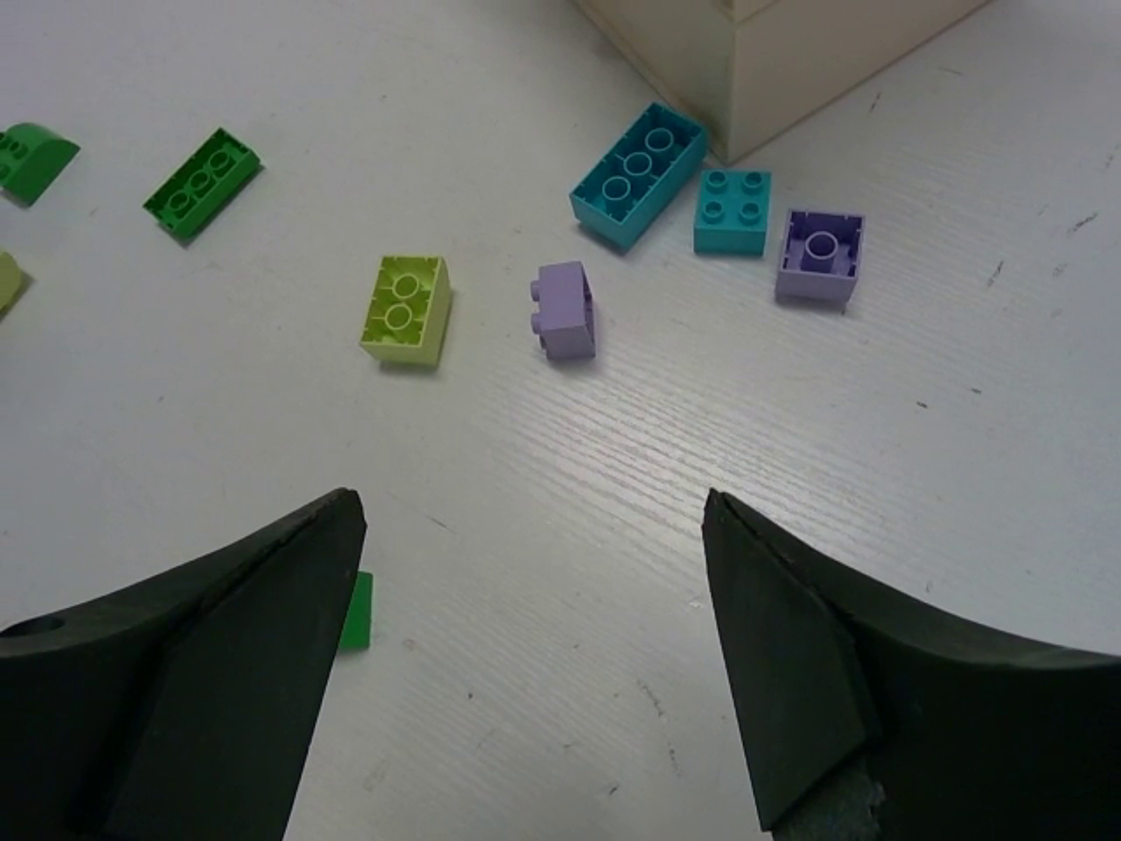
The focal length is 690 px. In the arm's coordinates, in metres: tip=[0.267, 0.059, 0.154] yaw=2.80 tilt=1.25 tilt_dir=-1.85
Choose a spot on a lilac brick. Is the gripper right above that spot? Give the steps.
Lilac brick: pixel (563, 323)
Spot straight below the gripper: (608, 593)
Offset right in the image ≈ -0.014 m
Offset up in the image ≈ 0.107 m
Image right, in the arm's axes = (cos(yaw), sin(yaw)) = (cos(2.80), sin(2.80)) = (-0.942, 0.335)
Image up, in the arm's axes = (-sin(yaw), cos(yaw)) = (-0.335, -0.942)
Move = offset right × image right + offset up × image up = -0.014 × (-0.942, 0.335) + 0.107 × (-0.335, -0.942) = (-0.023, -0.105) m
Target = tip + move = (0.267, 0.059) + (-0.023, -0.105) = (0.244, -0.046) m
Length of the move = √((-0.023)² + (-0.105)²) = 0.107 m
Lined up (within 0.02 m)? 0.107 ≥ 0.02, so no
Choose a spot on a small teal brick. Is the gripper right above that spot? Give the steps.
Small teal brick: pixel (733, 200)
Spot straight below the gripper: (608, 593)
Offset right in the image ≈ 0.062 m
Offset up in the image ≈ 0.168 m
Image right, in the arm's axes = (cos(yaw), sin(yaw)) = (cos(2.80), sin(2.80)) = (-0.942, 0.335)
Image up, in the arm's axes = (-sin(yaw), cos(yaw)) = (-0.335, -0.942)
Move = offset right × image right + offset up × image up = 0.062 × (-0.942, 0.335) + 0.168 × (-0.335, -0.942) = (-0.115, -0.137) m
Target = tip + move = (0.267, 0.059) + (-0.115, -0.137) = (0.152, -0.078) m
Length of the move = √((-0.115)² + (-0.137)²) = 0.179 m
Lined up (within 0.02 m)? 0.179 ≥ 0.02, so no
